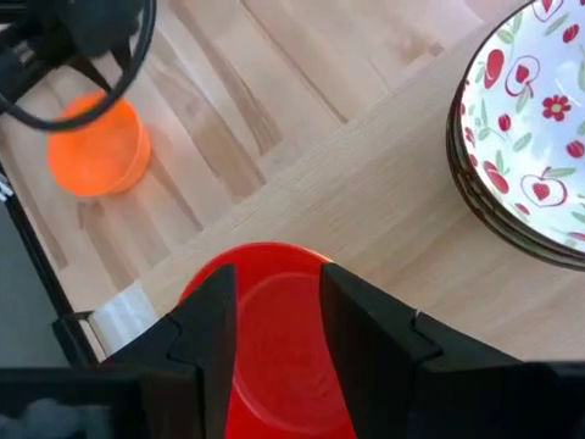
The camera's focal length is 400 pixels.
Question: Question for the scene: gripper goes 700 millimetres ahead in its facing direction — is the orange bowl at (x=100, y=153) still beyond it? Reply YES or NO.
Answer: NO.

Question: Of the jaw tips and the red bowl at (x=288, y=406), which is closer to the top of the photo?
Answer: The jaw tips.

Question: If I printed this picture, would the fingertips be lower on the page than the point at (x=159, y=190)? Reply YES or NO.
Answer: YES.

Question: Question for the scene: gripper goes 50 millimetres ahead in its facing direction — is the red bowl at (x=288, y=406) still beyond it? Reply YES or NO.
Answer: YES.

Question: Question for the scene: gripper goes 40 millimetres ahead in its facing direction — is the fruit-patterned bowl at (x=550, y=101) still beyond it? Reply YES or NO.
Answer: YES.

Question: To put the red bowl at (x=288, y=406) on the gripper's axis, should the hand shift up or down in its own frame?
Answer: Down.

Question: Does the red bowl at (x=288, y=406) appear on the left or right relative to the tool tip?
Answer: Right.

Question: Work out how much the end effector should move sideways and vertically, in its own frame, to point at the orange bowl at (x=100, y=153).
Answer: Left by 7.3 inches; down by 1.5 inches.

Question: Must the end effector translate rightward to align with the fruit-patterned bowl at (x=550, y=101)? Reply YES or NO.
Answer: YES.

